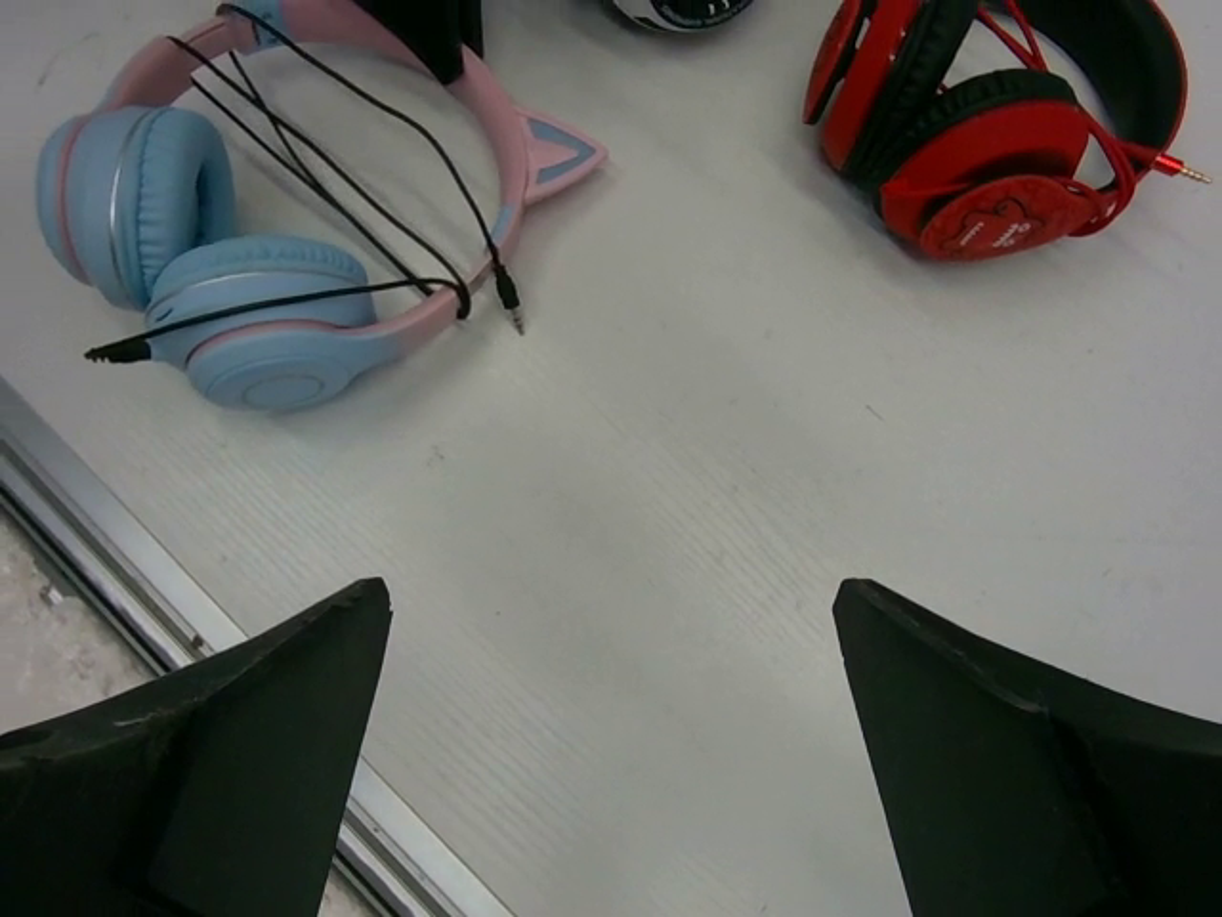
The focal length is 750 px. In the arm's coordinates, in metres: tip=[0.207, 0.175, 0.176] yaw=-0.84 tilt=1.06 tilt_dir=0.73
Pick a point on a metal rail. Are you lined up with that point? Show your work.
Metal rail: at (115, 554)
Spot straight below the gripper: (616, 611)
Offset right in the picture ≈ -0.226 m
Offset up in the picture ≈ 0.027 m
Picture right, in the arm's axes = (cos(yaw), sin(yaw)) = (cos(-0.84), sin(-0.84)) = (0.667, -0.745)
Picture up, in the arm's axes = (-sin(yaw), cos(yaw)) = (0.745, 0.667)
Move = offset right · picture right + offset up · picture up = -0.226 · (0.667, -0.745) + 0.027 · (0.745, 0.667) = (-0.131, 0.186) m
Goal = tip + move = (0.207, 0.175) + (-0.131, 0.186) = (0.076, 0.361) m
Distance to move = √((-0.131)² + 0.186²) = 0.228 m
Lined up (within 0.02 m)? 0.228 ≥ 0.02, so no
